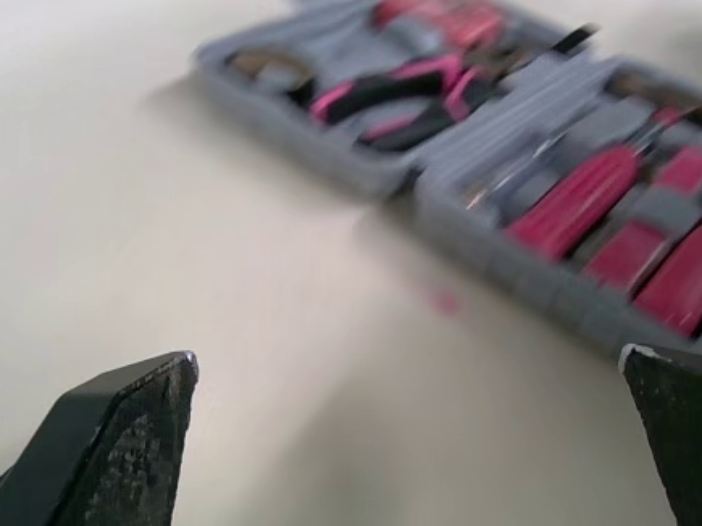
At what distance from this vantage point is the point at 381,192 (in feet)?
0.80

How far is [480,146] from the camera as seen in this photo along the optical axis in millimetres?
263

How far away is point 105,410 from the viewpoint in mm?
70

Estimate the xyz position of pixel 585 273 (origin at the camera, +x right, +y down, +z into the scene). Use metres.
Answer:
(0.079, 0.004, 0.215)

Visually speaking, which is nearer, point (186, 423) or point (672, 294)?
point (186, 423)

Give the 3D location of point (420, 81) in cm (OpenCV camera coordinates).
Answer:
(3.2, -8.3, 29.9)

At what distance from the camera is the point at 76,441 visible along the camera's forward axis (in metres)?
0.07

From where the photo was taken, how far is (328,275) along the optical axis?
0.21m

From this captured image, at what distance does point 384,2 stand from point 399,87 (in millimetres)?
97

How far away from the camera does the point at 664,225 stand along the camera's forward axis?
238 mm

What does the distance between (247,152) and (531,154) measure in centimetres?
12.0

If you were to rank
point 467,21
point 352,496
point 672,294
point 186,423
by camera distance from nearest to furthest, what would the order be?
point 186,423, point 352,496, point 672,294, point 467,21

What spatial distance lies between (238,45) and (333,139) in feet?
0.28

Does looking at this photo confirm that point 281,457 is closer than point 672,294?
Yes

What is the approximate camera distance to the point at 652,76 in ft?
1.09

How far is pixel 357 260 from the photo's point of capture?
0.714ft

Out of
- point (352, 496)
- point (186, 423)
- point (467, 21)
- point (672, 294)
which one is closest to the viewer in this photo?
point (186, 423)

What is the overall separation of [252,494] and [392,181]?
5.15 inches

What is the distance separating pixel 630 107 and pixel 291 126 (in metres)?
0.17

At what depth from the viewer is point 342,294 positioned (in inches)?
8.08

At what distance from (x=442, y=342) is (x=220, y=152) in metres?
0.12

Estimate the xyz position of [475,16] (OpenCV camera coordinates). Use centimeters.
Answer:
(6.9, -13.6, 36.2)

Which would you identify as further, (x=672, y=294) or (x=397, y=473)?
(x=672, y=294)
